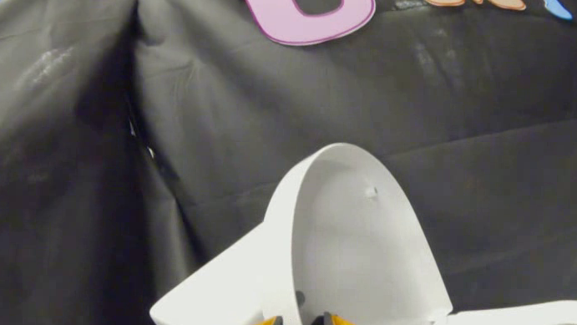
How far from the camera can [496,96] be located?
0.47 metres

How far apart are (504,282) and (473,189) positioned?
0.35 metres

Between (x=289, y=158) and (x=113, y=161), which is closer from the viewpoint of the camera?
(x=113, y=161)

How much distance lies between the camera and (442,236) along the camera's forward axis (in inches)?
21.45

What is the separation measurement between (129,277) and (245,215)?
300mm

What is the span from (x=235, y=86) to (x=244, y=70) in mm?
45

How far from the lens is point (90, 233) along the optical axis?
13.19 inches

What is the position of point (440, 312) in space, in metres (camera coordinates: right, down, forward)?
(0.265, 0.286, 0.352)

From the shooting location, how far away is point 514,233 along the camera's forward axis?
1.632 ft

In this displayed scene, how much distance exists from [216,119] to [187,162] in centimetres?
12.7

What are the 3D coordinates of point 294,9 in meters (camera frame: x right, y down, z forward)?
(0.003, -0.400, 0.525)

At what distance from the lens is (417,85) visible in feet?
1.69

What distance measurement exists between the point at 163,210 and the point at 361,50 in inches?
22.09

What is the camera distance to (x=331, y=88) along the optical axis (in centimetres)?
55.4

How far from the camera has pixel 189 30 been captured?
0.58 m

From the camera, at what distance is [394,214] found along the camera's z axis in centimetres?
36.3

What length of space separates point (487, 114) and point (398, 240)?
40.7 centimetres

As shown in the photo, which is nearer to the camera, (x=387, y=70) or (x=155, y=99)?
(x=387, y=70)

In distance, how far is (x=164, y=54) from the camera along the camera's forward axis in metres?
0.59

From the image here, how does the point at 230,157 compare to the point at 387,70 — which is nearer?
the point at 387,70

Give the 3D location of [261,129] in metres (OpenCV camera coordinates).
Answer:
(-0.058, -0.084, 0.587)
